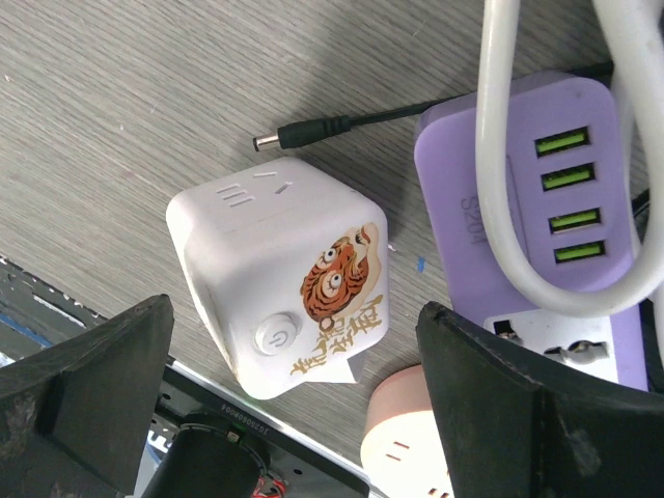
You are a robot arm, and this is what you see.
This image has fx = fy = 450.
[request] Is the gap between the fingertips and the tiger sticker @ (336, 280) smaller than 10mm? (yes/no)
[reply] No.
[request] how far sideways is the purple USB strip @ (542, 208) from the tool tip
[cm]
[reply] For the fingers to line up with the purple USB strip @ (542, 208), the hand should shift 6.5cm right.
